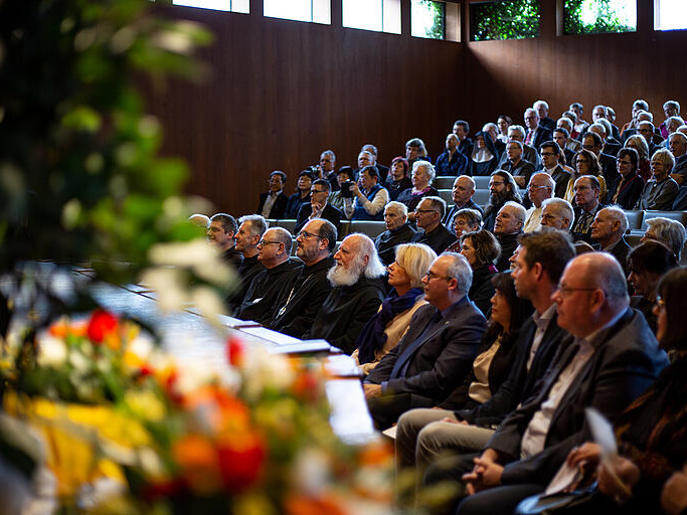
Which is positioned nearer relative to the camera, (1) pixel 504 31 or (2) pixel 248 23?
(2) pixel 248 23

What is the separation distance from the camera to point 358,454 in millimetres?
894

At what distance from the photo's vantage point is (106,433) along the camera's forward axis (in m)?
0.99

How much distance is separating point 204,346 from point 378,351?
1680 millimetres

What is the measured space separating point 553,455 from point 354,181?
8073mm

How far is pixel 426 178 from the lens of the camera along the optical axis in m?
8.95

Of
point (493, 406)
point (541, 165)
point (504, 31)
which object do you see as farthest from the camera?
point (504, 31)

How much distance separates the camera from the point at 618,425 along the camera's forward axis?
96.3 inches

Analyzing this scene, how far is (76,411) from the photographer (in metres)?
1.06

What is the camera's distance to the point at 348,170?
33.7ft

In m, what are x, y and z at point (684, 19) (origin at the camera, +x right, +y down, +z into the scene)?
(5.93, -4.14, 14.18)

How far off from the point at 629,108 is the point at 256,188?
7.04m

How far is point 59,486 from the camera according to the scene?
102cm

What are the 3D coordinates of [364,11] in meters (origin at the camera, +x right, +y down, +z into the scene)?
(0.37, -4.34, 14.43)

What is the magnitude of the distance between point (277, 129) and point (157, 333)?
12.8 metres

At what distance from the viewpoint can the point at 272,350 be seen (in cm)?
297

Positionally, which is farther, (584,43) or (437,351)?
(584,43)

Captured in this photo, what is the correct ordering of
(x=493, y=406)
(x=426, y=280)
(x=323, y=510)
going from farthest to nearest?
(x=426, y=280), (x=493, y=406), (x=323, y=510)

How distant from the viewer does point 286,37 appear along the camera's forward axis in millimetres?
13297

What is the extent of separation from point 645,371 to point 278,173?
931 centimetres

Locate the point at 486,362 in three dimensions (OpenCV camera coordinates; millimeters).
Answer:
(613, 451, 3505)

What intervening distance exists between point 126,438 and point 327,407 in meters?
0.24

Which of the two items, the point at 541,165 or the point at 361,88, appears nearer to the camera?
the point at 541,165
